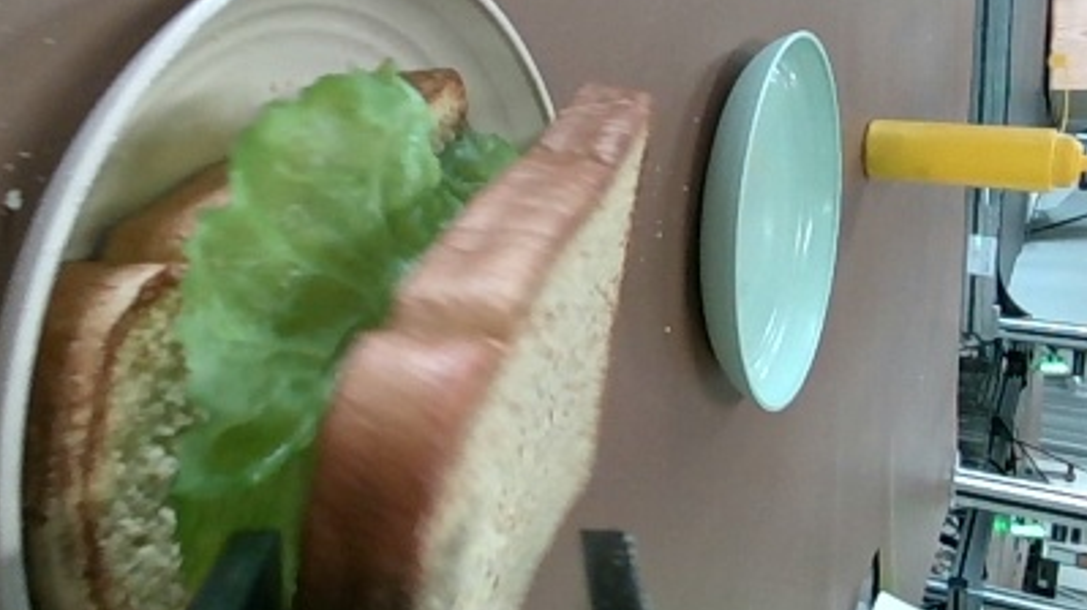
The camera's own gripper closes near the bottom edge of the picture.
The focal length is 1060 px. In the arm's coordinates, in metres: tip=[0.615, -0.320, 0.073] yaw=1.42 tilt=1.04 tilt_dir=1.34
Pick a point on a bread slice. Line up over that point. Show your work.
Bread slice: pixel (461, 426)
Going straight down, the gripper lands at: (430, 584)
Offset right in the picture ≈ -0.026 m (measured in the arm's xy plane; from this camera angle, the point appears right of the landing spot)
Offset up in the picture ≈ 0.040 m
Picture right, in the arm's axes = (cos(yaw), sin(yaw)) = (cos(1.42), sin(1.42)) = (0.150, 0.989)
Picture up, in the arm's axes = (-sin(yaw), cos(yaw)) = (-0.989, 0.150)
Move = offset right · picture right + offset up · picture up = -0.026 · (0.150, 0.989) + 0.040 · (-0.989, 0.150) = (-0.043, -0.020) m
Goal = tip + move = (0.615, -0.320) + (-0.043, -0.020) = (0.572, -0.340) m
Length of the move = √((-0.043)² + (-0.020)²) = 0.047 m
Lined up before the move (within 0.02 m)? 0.047 ≥ 0.02, so no
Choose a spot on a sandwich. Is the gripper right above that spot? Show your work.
Sandwich: pixel (352, 230)
Going straight down, the gripper lands at: (430, 584)
Offset right in the picture ≈ 0.015 m (measured in the arm's xy plane; from this camera angle, the point appears left of the landing spot)
Offset up in the picture ≈ 0.052 m
Picture right, in the arm's axes = (cos(yaw), sin(yaw)) = (cos(1.42), sin(1.42)) = (0.150, 0.989)
Picture up, in the arm's axes = (-sin(yaw), cos(yaw)) = (-0.989, 0.150)
Move = offset right · picture right + offset up · picture up = 0.015 · (0.150, 0.989) + 0.052 · (-0.989, 0.150) = (-0.049, 0.023) m
Goal = tip + move = (0.615, -0.320) + (-0.049, 0.023) = (0.566, -0.297) m
Length of the move = √((-0.049)² + 0.023²) = 0.054 m
Lined up (within 0.02 m)? 0.054 ≥ 0.02, so no
